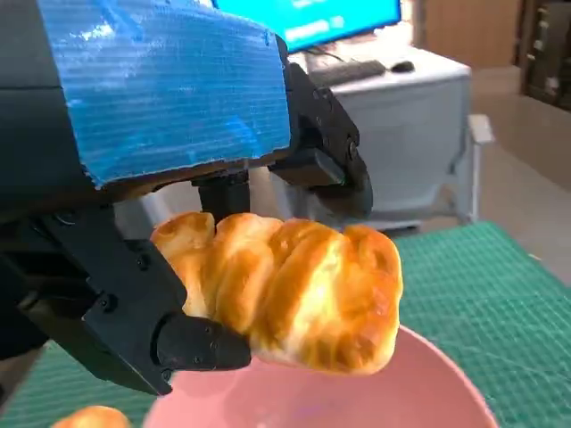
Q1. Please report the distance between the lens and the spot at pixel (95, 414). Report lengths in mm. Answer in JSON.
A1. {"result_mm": 275}

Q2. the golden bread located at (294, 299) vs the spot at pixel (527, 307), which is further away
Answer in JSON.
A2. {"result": "spot at pixel (527, 307)"}

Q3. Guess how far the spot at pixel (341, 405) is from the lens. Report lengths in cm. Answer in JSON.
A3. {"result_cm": 26.9}

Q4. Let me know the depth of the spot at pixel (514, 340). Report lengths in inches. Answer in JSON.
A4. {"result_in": 12.3}

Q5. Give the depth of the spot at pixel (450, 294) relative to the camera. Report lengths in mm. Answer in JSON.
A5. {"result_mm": 373}

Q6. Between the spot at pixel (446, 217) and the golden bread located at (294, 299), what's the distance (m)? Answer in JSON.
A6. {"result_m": 1.053}

